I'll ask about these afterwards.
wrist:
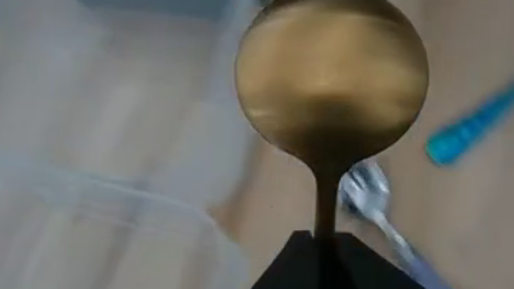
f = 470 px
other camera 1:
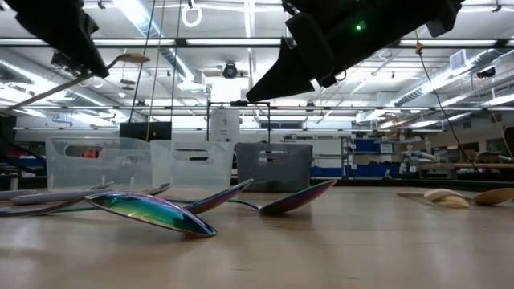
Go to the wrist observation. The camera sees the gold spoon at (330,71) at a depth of 3.8in.
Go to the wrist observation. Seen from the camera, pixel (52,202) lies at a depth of 12.9in.
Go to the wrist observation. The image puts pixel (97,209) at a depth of 12.5in.
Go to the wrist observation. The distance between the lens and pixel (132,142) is 13.1in.
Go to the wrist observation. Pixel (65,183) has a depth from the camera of 13.1in.
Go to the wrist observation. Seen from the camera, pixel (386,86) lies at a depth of 3.8in.
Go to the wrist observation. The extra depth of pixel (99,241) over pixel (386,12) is 8.2in.
